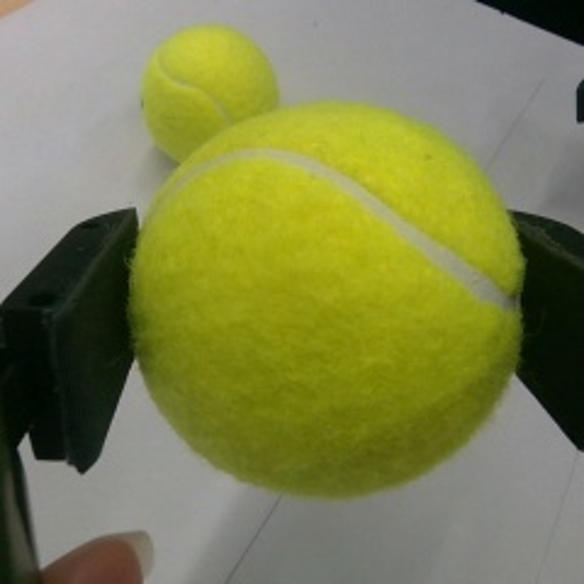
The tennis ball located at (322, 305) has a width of 6.6 centimetres.
